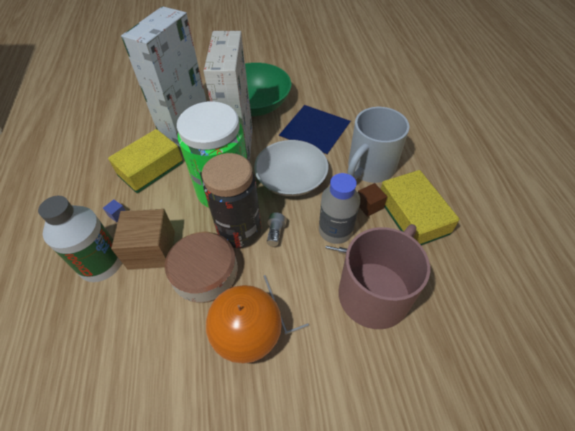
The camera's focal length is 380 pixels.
lens-to-jar seen at [232, 198] distance ... 419 millimetres
farther of the block seen at [113, 210] and the tile seen at [315, 128] ... the tile
the spot at pixel [231, 82] camera depth ... 465 millimetres
range to the spot at pixel [380, 218] ... 530 millimetres
the jar seen at [232, 198] to the spot at pixel [333, 223] dist ... 133 millimetres
